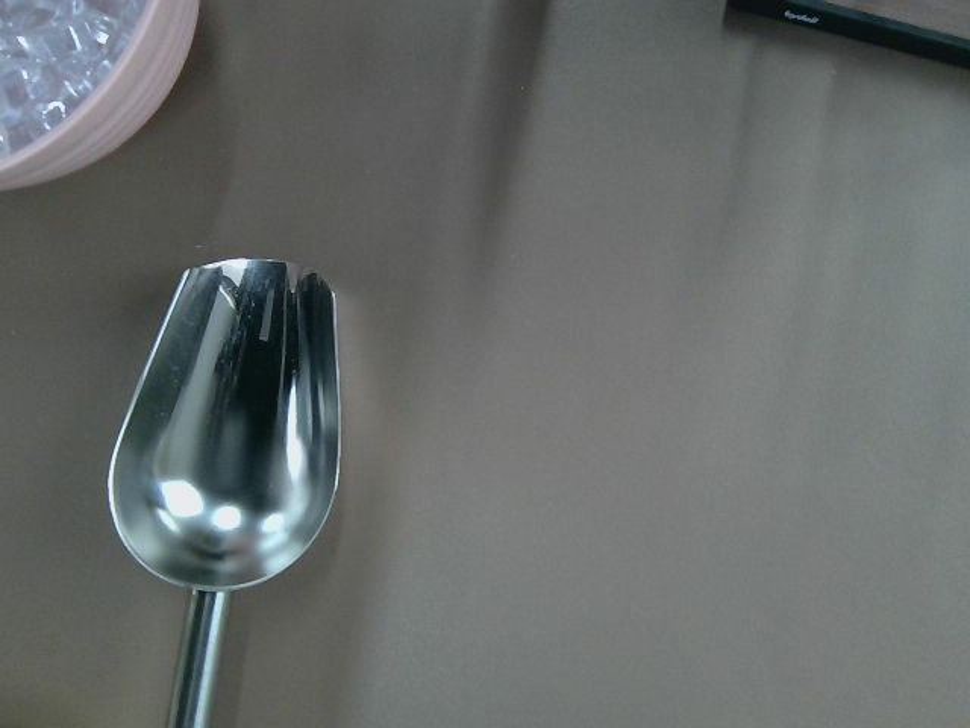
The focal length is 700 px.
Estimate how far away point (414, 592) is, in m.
0.337
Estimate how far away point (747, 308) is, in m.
0.333
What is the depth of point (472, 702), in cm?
33.8
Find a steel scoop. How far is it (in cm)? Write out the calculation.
Position in the image: (228, 439)
Edges: (114, 451), (320, 530)
Span in the image = √((320 − 114)² + (530 − 451)²) = 221 px
True span ≈ 9.5 cm
Depth = focal length × true span ÷ span in the image = 700 × 9.5 ÷ 221 = 30.1 cm
